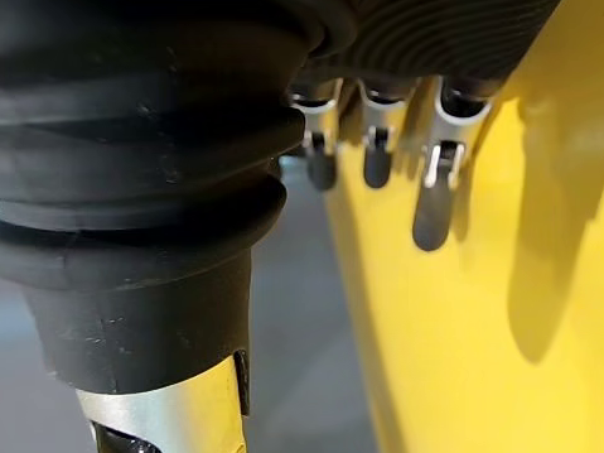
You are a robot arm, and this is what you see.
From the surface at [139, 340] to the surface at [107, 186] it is 1.2 inches.
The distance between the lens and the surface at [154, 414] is 3.1 inches.
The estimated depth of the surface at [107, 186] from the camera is 2.1 inches.
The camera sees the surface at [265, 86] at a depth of 2.5 inches.
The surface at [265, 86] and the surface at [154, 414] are 2.7 inches apart.
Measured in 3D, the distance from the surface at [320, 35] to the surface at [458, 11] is 1.3 inches.
